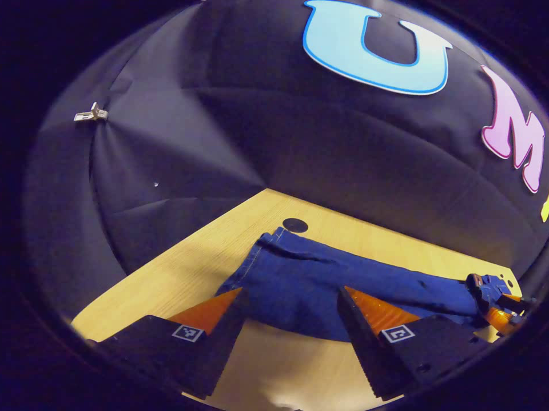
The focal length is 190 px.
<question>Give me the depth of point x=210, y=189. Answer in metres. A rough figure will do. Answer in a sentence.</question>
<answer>From the lens, point x=210, y=189 is about 0.46 m away.</answer>
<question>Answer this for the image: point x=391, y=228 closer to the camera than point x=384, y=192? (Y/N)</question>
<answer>N</answer>
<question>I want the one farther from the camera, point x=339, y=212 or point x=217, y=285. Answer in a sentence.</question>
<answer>Checking point x=339, y=212 against point x=217, y=285, the farther from the camera turns out to be point x=339, y=212.</answer>
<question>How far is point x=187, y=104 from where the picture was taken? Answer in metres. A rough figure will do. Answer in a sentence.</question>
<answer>The image puts point x=187, y=104 at a depth of 0.34 m.</answer>
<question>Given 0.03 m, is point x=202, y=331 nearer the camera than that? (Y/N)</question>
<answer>N</answer>
